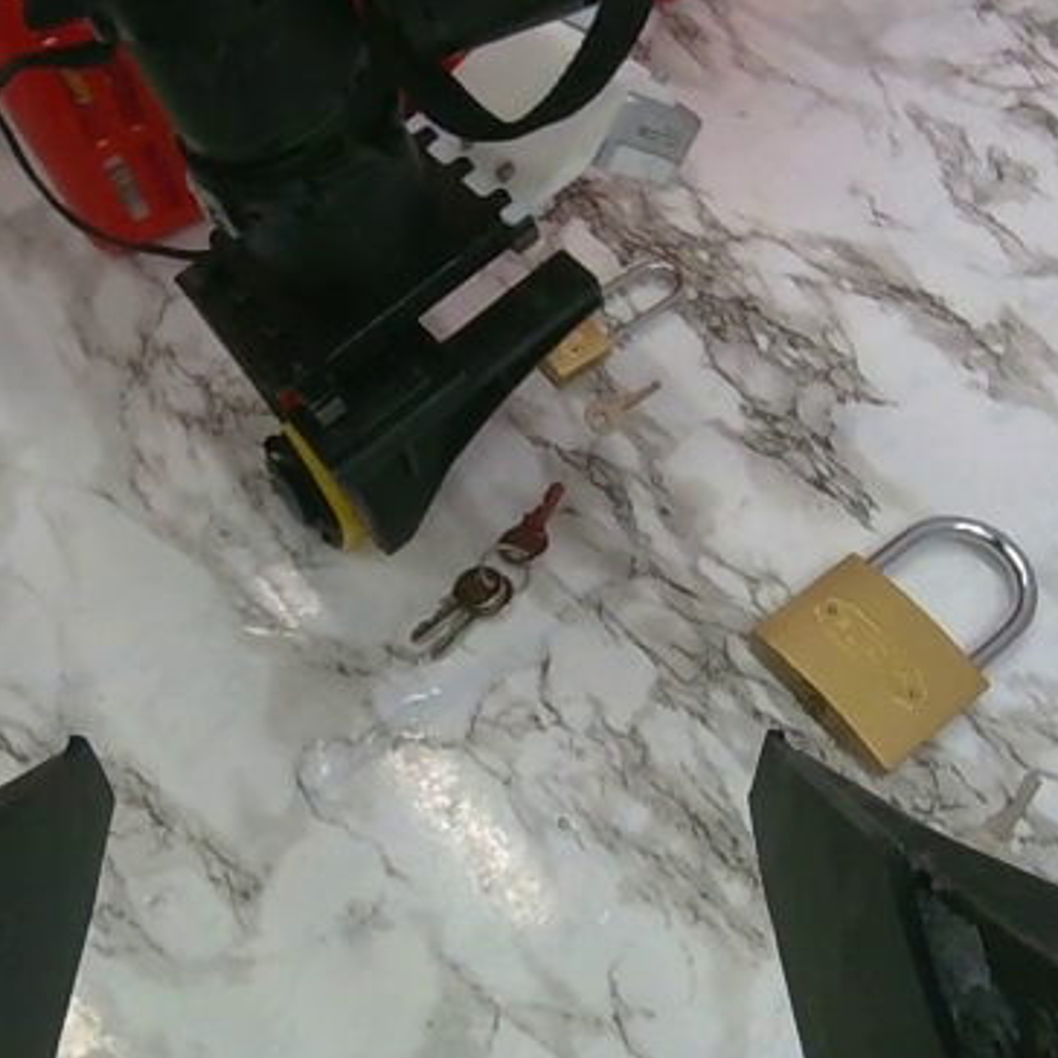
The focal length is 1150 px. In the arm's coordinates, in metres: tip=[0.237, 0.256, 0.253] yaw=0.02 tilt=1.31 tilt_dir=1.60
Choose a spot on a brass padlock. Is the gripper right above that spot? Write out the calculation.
Brass padlock: at (873, 640)
Spot straight below the gripper: (470, 1007)
Gap right in the picture ~ 0.140 m
Gap up in the picture ~ 0.116 m
Picture right, in the arm's axes = (cos(yaw), sin(yaw)) = (cos(0.02), sin(0.02)) = (1.000, 0.020)
Picture up, in the arm's axes = (-sin(yaw), cos(yaw)) = (-0.020, 1.000)
Move = gap right * picture right + gap up * picture up = 0.140 * (1.000, 0.020) + 0.116 * (-0.020, 1.000) = (0.138, 0.119) m
Goal = tip + move = (0.237, 0.256) + (0.138, 0.119) = (0.375, 0.375) m
Distance to move = sqrt(0.138**2 + 0.119**2) = 0.182 m
Lined up (within 0.02 m)? 0.182 >= 0.02, so no
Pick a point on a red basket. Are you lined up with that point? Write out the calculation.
Red basket: at (74, 114)
Spot straight below the gripper: (470, 1007)
Gap right in the picture ~ -0.138 m
Gap up in the picture ~ 0.296 m
Picture right, in the arm's axes = (cos(yaw), sin(yaw)) = (cos(0.02), sin(0.02)) = (1.000, 0.020)
Picture up, in the arm's axes = (-sin(yaw), cos(yaw)) = (-0.020, 1.000)
Move = gap right * picture right + gap up * picture up = -0.138 * (1.000, 0.020) + 0.296 * (-0.020, 1.000) = (-0.144, 0.293) m
Goal = tip + move = (0.237, 0.256) + (-0.144, 0.293) = (0.093, 0.549) m
Distance to move = sqrt((-0.144)**2 + 0.293**2) = 0.326 m
Lined up (within 0.02 m)? 0.326 >= 0.02, so no
